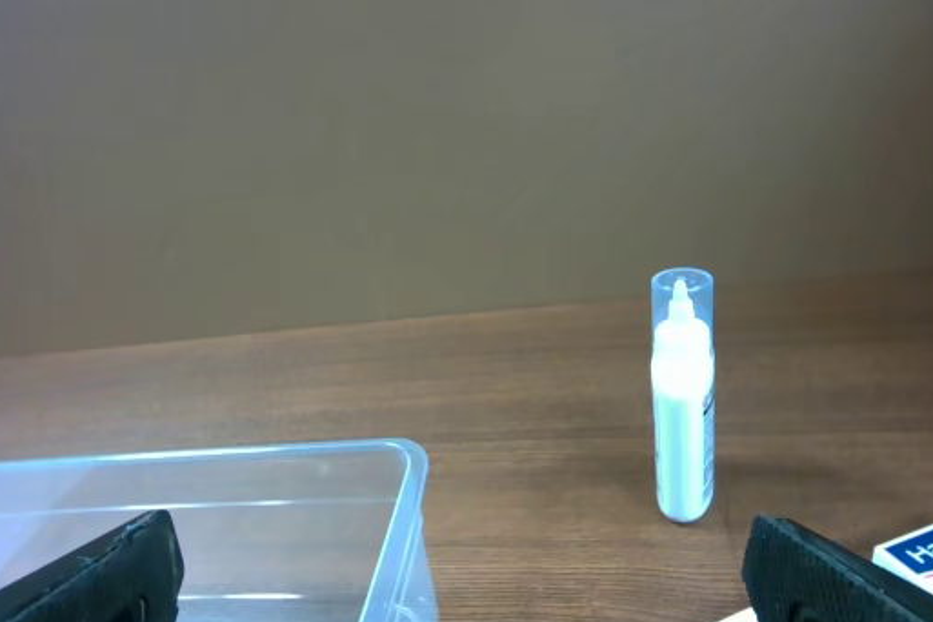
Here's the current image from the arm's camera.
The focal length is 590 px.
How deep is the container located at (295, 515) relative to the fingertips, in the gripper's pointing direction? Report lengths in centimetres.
16.4 cm forward.
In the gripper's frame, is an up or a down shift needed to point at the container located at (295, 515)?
Down.
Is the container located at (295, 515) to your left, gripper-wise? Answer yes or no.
yes
